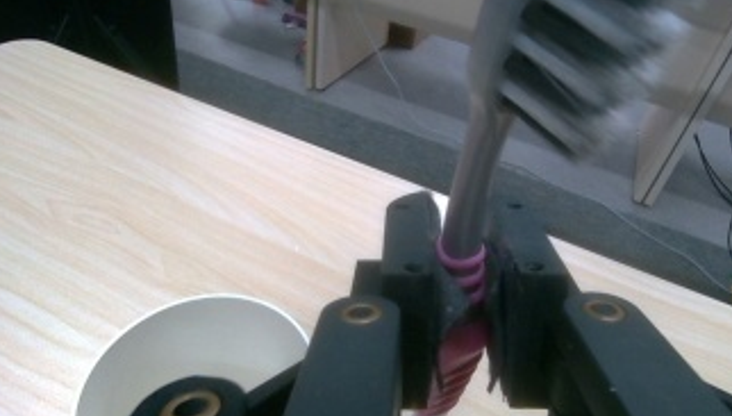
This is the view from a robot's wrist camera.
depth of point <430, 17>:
1443 millimeters
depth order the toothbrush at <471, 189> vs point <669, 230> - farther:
point <669, 230>
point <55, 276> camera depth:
311 millimeters
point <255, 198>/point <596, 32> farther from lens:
point <255, 198>
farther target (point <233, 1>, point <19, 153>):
point <233, 1>
